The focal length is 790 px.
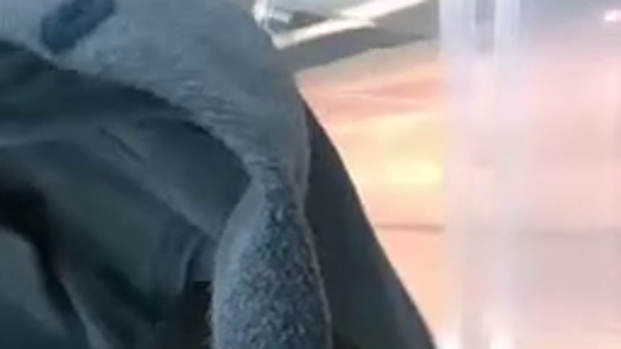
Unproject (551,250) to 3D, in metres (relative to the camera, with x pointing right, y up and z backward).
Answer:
(0.091, -0.030, -0.324)

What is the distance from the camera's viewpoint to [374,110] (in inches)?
24.94

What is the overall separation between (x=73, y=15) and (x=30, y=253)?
5.8cm

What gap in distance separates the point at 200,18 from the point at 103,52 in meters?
0.01

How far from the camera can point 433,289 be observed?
1.827ft

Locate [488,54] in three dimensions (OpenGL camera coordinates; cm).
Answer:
(6.6, 4.6, -31.9)

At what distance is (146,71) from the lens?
0.09m

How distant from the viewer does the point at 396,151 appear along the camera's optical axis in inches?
23.80

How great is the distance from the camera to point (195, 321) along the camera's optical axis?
8.9 centimetres

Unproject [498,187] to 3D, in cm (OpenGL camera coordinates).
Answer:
(6.8, -0.5, -31.1)

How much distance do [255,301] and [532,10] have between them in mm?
269

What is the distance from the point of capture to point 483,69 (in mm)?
320

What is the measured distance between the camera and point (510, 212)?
0.31 metres

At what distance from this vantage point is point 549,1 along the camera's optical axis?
32.3 cm

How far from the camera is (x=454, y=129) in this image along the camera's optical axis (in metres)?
0.33
